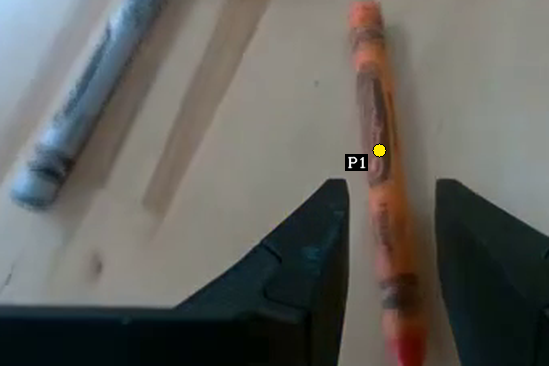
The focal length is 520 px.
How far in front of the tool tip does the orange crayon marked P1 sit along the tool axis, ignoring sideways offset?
About 1.5 centimeters
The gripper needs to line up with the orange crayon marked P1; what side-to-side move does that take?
Left by 0.3 centimeters
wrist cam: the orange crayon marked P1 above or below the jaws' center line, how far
Up by 0.6 centimeters
